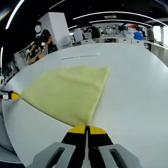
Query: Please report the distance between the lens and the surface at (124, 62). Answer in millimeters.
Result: 278 mm
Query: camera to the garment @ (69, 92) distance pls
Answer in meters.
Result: 0.187 m
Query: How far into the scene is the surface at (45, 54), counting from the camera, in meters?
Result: 1.331 m
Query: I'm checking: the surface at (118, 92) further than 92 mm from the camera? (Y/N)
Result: Y
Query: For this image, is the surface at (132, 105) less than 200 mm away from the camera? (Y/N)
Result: Y
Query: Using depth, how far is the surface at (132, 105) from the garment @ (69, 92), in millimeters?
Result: 153 mm
